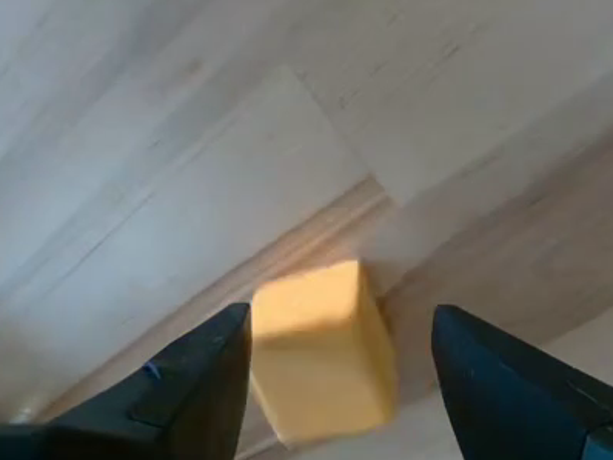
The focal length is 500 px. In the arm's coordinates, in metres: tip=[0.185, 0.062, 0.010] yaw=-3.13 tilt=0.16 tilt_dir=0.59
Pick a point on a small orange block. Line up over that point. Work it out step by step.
Small orange block: at (318, 353)
Where the gripper would land: (351, 329)
Offset right in the picture ≈ -0.007 m
Offset up in the picture ≈ -0.007 m
Picture right, in the arm's axes = (cos(yaw), sin(yaw)) = (cos(-3.13), sin(-3.13)) = (-1.000, -0.012)
Picture up, in the arm's axes = (-sin(yaw), cos(yaw)) = (0.012, -1.000)
Move = offset right × picture right + offset up × picture up = -0.007 × (-1.000, -0.012) + (-0.007) × (0.012, -1.000) = (0.007, 0.007) m
New position = tip + move = (0.185, 0.062) + (0.007, 0.007) = (0.192, 0.069) m
Length of the move = √(0.007² + 0.007²) = 0.010 m
Lined up already (within 0.02 m)? 0.010 < 0.02, so yes
